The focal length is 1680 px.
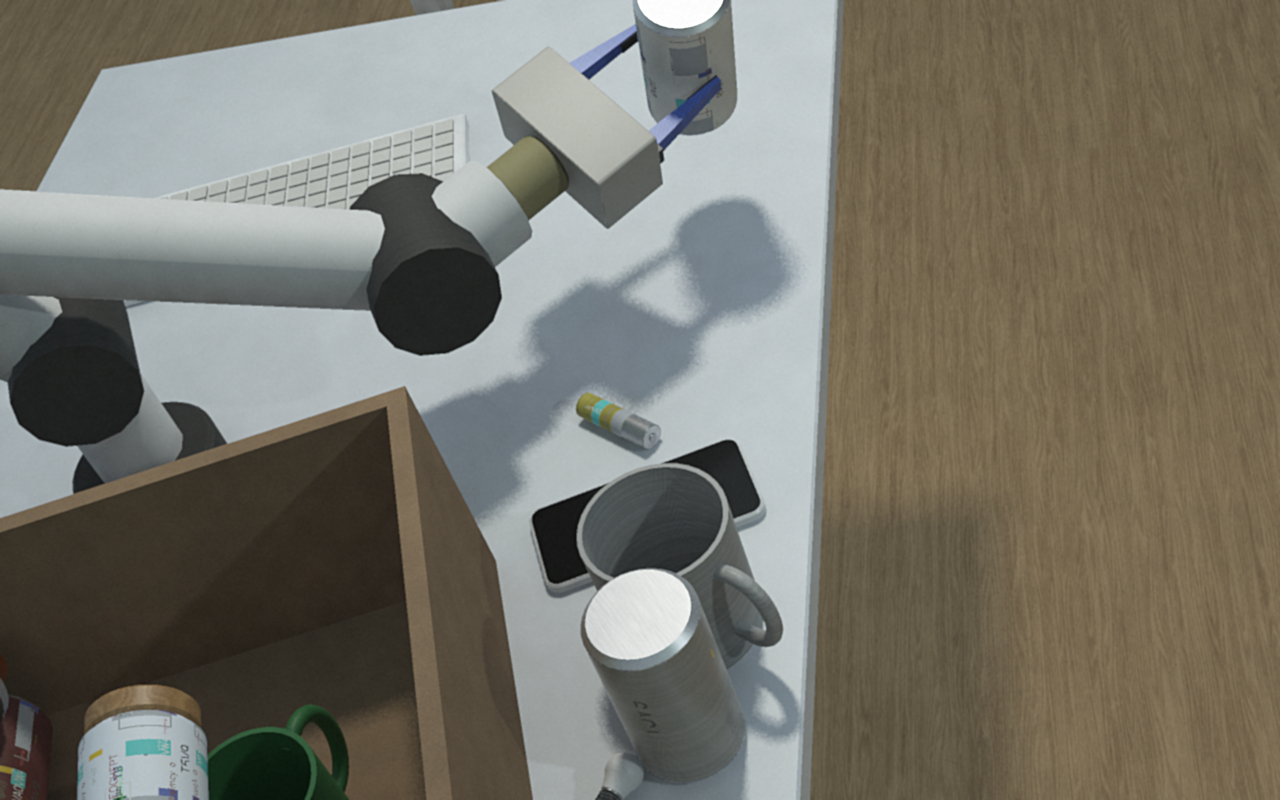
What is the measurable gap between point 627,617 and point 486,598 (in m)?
0.166

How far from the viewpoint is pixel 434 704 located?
0.824 metres

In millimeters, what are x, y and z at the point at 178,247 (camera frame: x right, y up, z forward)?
(-289, 95, 1049)

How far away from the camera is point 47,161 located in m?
3.453

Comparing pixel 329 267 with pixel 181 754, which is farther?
pixel 329 267

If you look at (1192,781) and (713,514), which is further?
(1192,781)

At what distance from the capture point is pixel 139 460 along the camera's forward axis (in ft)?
3.892

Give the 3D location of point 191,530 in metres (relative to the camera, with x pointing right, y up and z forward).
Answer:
(-0.274, -0.080, 1.024)

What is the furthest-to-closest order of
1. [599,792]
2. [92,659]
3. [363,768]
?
[92,659], [363,768], [599,792]

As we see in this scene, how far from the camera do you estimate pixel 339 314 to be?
1333 millimetres

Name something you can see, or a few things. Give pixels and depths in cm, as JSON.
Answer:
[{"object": "battery", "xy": [618, 420], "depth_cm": 114.5}]

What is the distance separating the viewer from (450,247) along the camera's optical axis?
1060mm

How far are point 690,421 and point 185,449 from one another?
370mm

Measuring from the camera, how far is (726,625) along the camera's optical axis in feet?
3.212

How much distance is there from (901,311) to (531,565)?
1.500 metres

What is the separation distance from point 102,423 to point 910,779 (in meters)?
1.158

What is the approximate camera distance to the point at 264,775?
0.947 meters

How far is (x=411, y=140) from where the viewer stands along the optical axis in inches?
56.96
